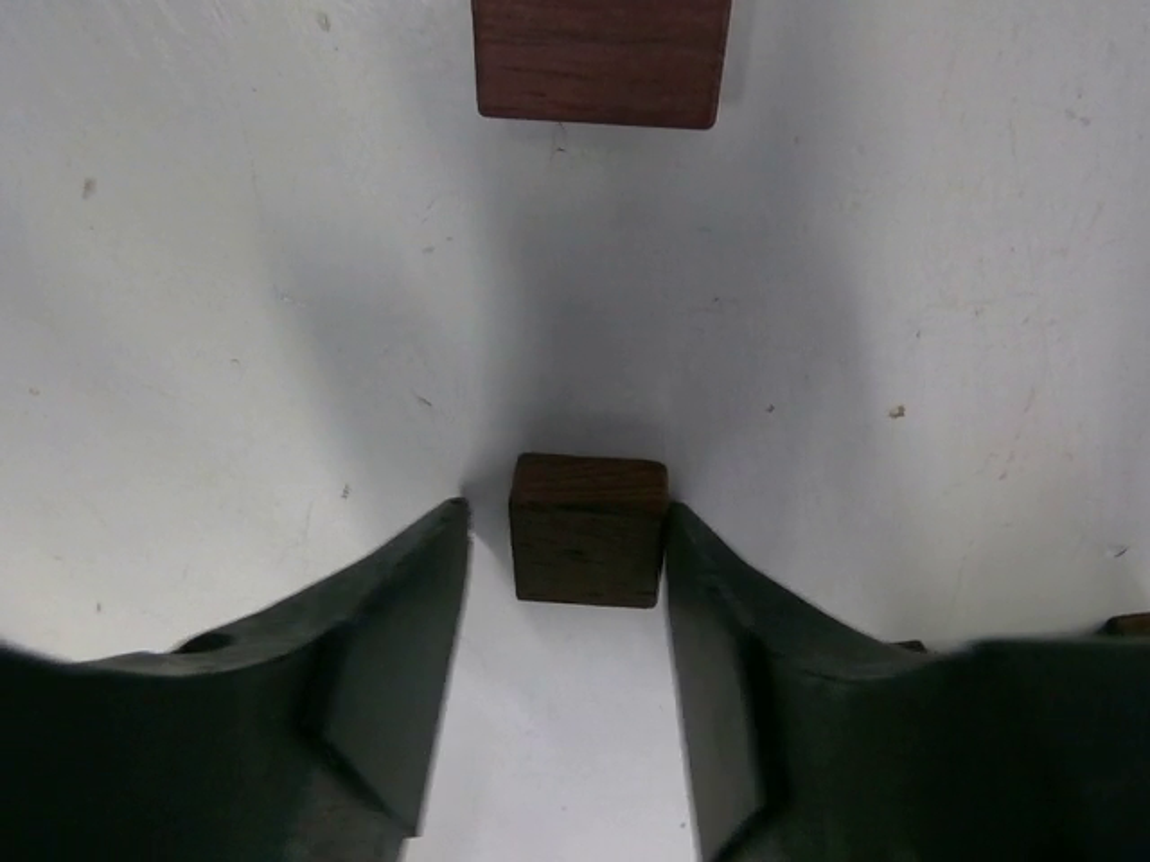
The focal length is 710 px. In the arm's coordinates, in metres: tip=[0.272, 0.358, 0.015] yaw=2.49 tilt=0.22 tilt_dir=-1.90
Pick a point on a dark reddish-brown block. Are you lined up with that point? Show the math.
Dark reddish-brown block: pixel (584, 512)
Where the gripper would land: (563, 514)
Offset right in the picture ≈ 0.005 m
Offset up in the picture ≈ 0.011 m
Picture right, in the arm's axes = (cos(yaw), sin(yaw)) = (cos(2.49), sin(2.49)) = (-0.795, 0.606)
Picture up, in the arm's axes = (-sin(yaw), cos(yaw)) = (-0.606, -0.795)
Move = offset right · picture right + offset up · picture up = 0.005 · (-0.795, 0.606) + 0.011 · (-0.606, -0.795) = (-0.011, -0.006) m
New position = tip + move = (0.272, 0.358) + (-0.011, -0.006) = (0.261, 0.352) m
Length of the move = √((-0.011)² + (-0.006)²) = 0.013 m
Lined up (within 0.02 m)? 0.013 < 0.02, so yes
